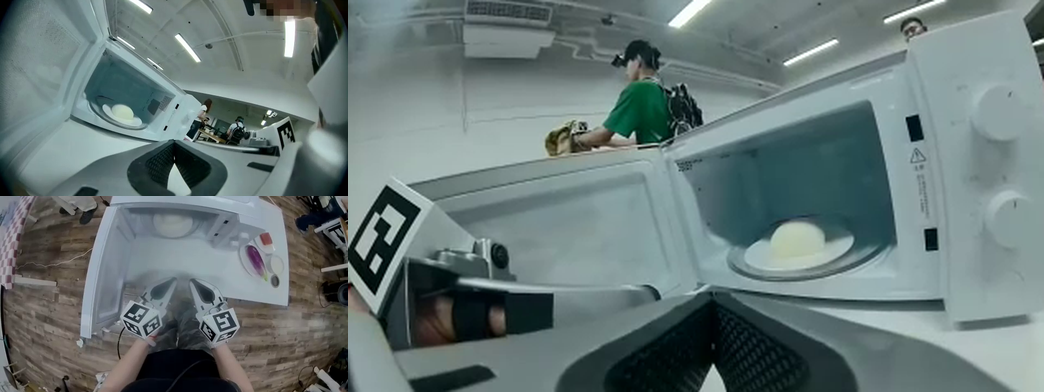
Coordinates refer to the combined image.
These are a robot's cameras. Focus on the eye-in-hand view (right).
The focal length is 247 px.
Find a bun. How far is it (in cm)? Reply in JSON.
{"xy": [797, 239], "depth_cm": 31.3}
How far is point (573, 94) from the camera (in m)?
2.951
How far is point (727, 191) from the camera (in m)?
0.492
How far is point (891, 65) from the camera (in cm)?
18.1
